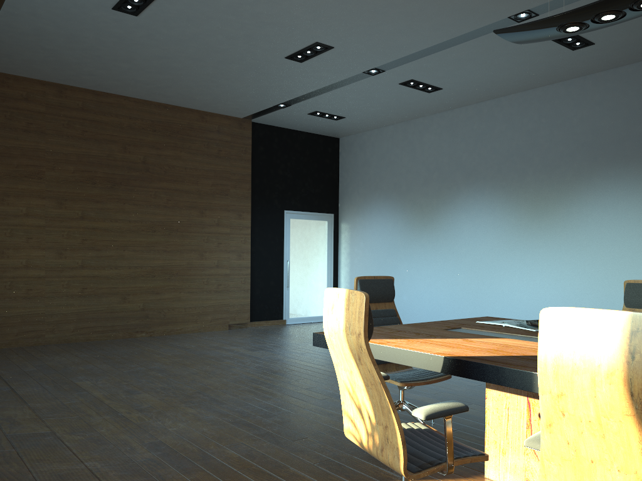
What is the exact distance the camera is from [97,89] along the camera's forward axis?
26.7ft

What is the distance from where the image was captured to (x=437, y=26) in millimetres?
5852

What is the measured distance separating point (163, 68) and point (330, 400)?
491 centimetres

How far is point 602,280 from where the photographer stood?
7.17m

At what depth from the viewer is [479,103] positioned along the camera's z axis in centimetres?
865

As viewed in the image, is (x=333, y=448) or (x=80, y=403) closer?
(x=333, y=448)

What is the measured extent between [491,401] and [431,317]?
6.30m

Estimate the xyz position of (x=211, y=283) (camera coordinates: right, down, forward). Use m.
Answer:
(-1.86, 0.29, 9.44)

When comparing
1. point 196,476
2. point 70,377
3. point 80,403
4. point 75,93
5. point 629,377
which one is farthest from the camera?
point 75,93

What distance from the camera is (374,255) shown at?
1048cm

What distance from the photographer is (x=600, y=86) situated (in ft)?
23.6

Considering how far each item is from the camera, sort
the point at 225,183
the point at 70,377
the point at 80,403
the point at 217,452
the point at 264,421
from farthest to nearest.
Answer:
the point at 225,183
the point at 70,377
the point at 80,403
the point at 264,421
the point at 217,452

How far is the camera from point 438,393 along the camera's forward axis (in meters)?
5.22

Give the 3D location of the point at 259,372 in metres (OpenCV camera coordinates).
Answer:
(-0.67, 1.17, 6.09)

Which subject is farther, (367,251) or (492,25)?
(367,251)

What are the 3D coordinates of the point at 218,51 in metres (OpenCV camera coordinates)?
(-1.22, -2.56, 6.60)

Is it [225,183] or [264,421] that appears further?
[225,183]

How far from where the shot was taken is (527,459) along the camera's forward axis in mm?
2979

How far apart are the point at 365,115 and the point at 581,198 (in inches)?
150

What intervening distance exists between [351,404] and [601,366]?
129 centimetres

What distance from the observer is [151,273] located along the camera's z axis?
8779 millimetres

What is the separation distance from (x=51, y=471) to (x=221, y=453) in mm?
980

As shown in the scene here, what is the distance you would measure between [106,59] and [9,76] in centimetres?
165
